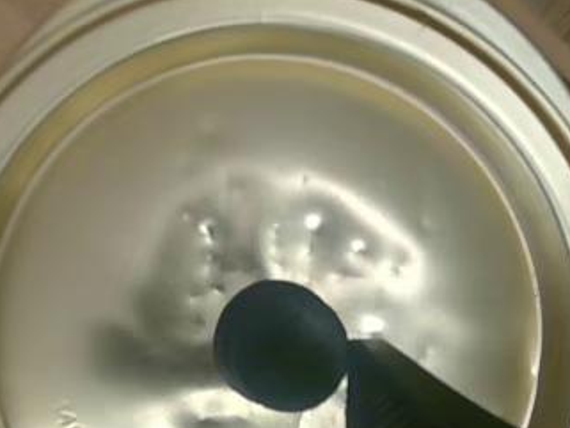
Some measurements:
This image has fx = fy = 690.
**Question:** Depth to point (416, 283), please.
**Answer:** 161 millimetres

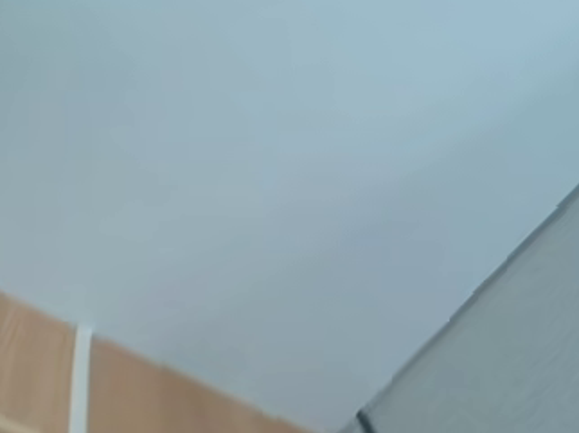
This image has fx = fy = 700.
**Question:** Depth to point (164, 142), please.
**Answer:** 478 millimetres

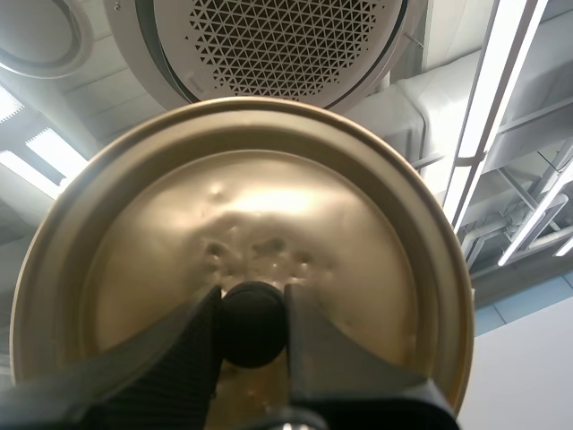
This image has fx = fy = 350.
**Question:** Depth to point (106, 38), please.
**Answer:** 1417 millimetres

